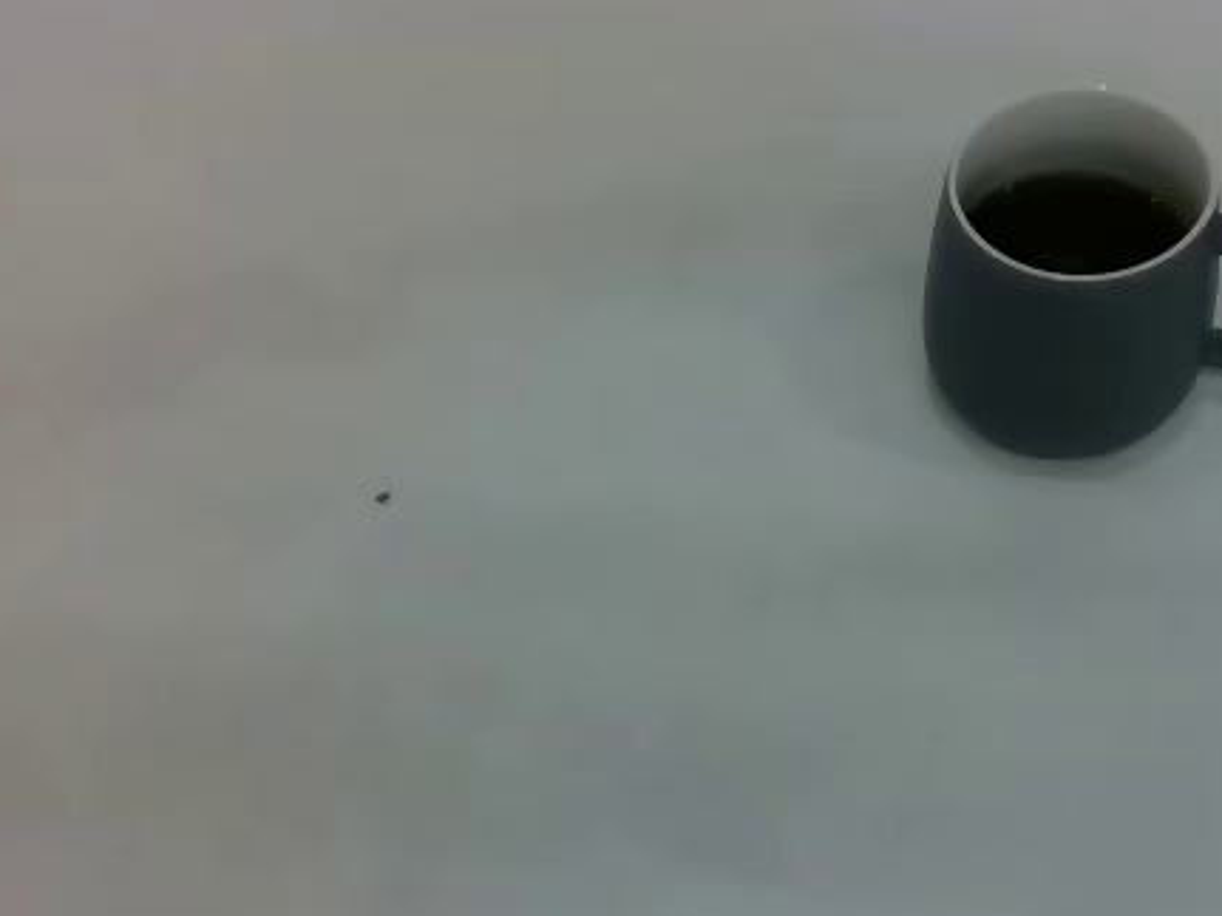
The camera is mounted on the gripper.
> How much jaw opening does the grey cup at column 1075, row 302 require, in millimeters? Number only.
107
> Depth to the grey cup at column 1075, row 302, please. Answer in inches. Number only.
19.9
